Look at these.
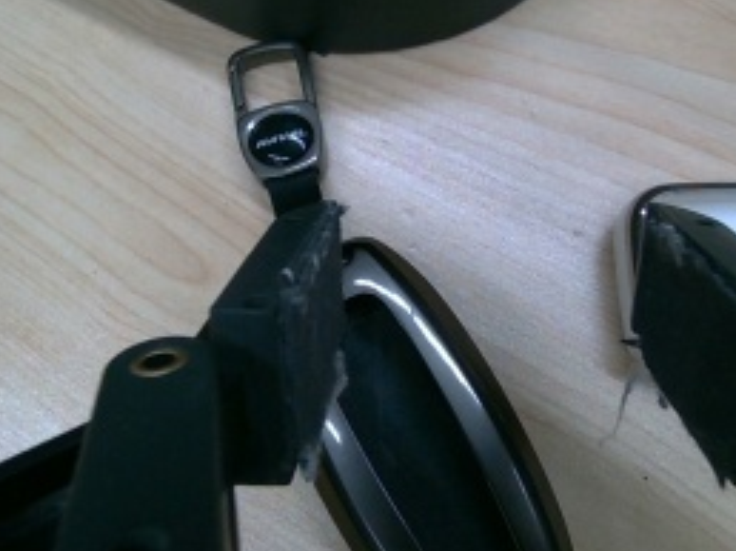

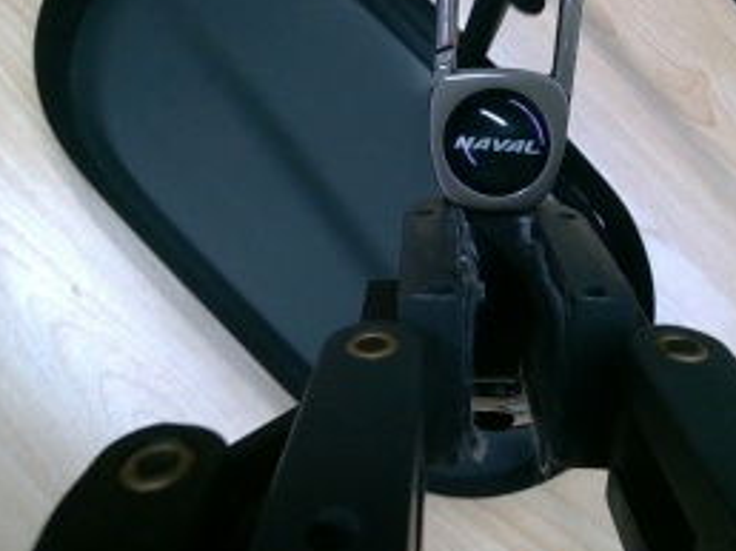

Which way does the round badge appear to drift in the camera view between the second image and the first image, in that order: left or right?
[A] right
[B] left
B

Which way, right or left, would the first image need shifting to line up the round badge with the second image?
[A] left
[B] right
B

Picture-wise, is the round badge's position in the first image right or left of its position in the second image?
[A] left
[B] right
A

